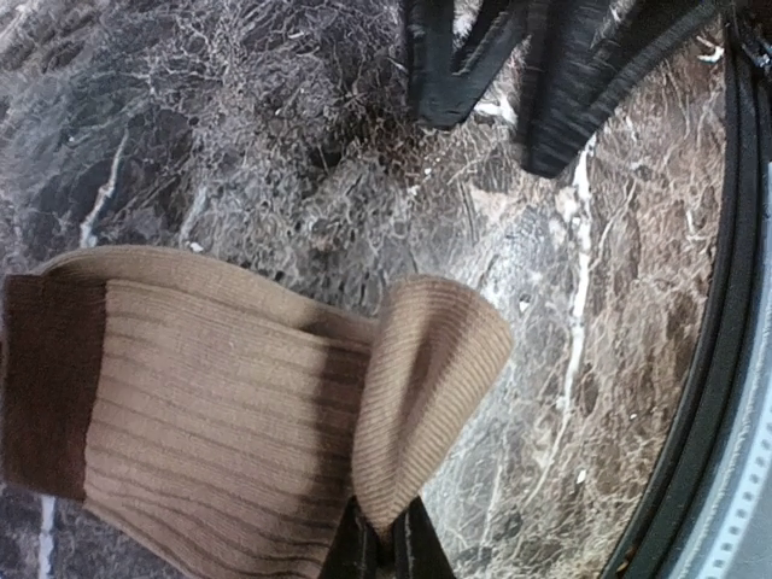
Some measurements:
Query: In the gripper frame, how far must I translate up or down so I'm aligned with the tan sock (metres)?
Result: 0.013 up
Query: In the gripper frame, how far must I translate up or down so I'm aligned with the brown cuff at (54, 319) (metres)?
Result: 0.039 up
Query: Compute the lateral displacement of the tan sock from the center of the fingertips. In metres, please.
Result: 0.058 to the left
Query: Would a 0.04 m advance of the TCP along its approach vector fall short of the brown cuff? Write 1 for yes and 0 for no.
Result: 0
Query: Which side would I find the brown cuff on relative to my fingers, left or right?
Result: left
Query: How far is the tan sock in front of your fingers, counting only the gripper's forward direction (metres)? Just the number.
Result: 0.026
